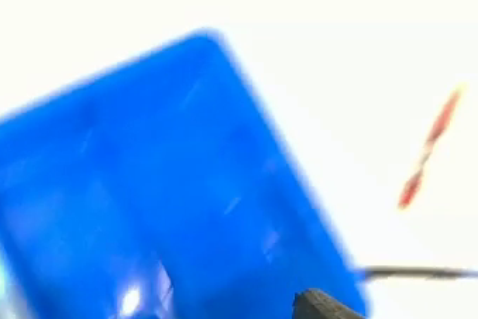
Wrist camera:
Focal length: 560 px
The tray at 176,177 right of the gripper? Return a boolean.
True
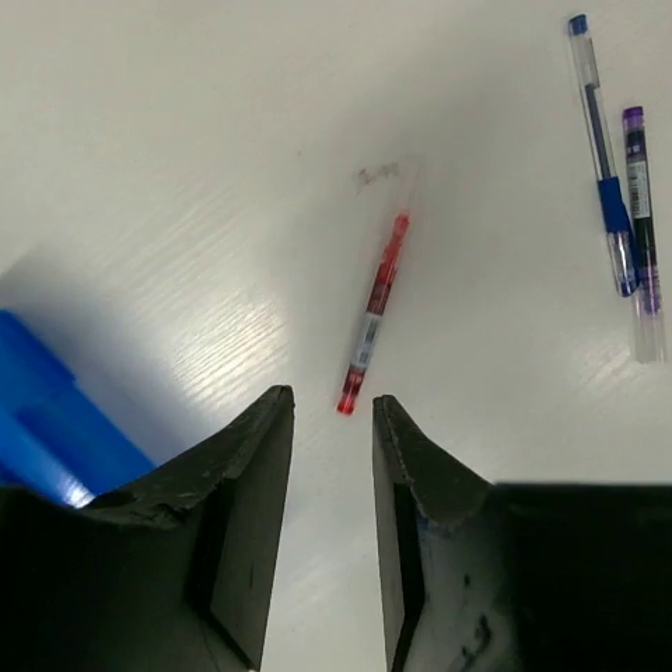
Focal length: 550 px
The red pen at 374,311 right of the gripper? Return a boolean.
True
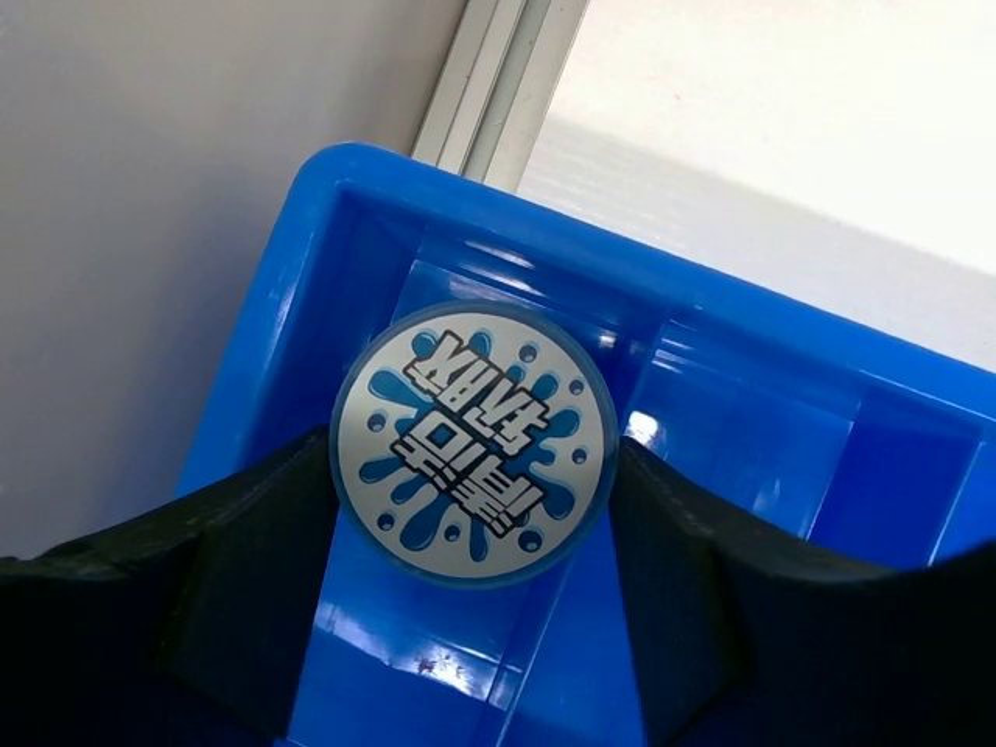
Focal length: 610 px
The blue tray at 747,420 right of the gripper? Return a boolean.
True
